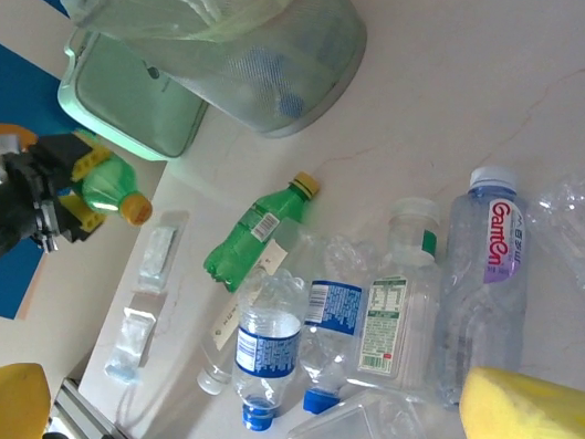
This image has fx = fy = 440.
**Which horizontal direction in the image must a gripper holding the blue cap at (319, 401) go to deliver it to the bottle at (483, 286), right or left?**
Right.

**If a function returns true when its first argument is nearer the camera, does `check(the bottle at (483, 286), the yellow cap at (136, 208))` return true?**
Yes.

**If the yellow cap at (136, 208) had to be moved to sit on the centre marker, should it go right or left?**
Right.

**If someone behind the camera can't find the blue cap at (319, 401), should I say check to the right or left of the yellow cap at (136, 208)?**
Right.

